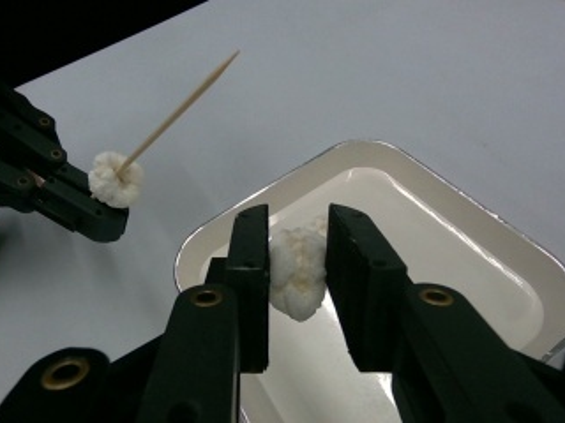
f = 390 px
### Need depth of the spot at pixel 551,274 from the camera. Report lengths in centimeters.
It's about 17 cm away.

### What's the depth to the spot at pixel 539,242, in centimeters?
20 cm, roughly.

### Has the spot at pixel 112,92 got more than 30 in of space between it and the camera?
no

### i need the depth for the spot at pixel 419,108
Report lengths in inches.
The camera is 11 in from the spot at pixel 419,108.

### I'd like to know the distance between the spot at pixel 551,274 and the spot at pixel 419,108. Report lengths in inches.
Roughly 6 in.

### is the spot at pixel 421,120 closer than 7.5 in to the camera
no

